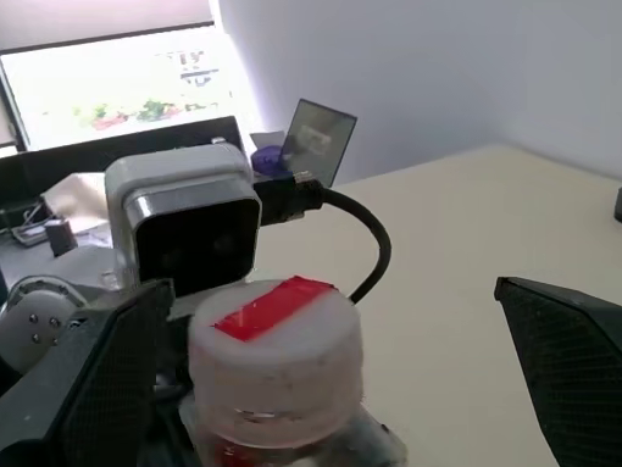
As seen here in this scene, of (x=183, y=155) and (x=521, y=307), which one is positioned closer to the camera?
(x=521, y=307)

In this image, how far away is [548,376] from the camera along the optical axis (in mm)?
85

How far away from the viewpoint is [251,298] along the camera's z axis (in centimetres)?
11.5

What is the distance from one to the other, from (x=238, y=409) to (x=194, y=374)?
0.016m

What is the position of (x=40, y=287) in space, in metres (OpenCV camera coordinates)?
(-0.139, 0.028, 0.238)

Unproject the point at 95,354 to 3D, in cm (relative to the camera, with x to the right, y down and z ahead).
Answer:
(-3.1, 1.7, 6.6)

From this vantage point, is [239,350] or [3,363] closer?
[239,350]

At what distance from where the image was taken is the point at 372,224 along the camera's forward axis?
0.199 m

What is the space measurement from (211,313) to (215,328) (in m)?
0.011

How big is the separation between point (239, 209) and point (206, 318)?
0.046 meters

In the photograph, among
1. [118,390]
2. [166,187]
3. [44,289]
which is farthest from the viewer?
[44,289]

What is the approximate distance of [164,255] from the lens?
0.137m

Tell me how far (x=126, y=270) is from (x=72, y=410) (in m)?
0.094

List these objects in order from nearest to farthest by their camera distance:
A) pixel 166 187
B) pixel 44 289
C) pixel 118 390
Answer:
pixel 118 390 → pixel 166 187 → pixel 44 289

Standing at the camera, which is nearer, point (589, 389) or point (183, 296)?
point (589, 389)

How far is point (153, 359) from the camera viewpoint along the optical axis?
86mm

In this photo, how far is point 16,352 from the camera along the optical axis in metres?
0.238

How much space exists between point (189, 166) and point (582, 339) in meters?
0.109

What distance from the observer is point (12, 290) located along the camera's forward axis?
0.243m

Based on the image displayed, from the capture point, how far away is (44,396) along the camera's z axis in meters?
0.059

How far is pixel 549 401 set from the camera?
0.085 m

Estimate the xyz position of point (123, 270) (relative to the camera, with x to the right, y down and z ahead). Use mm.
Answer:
(-60, 12, 150)
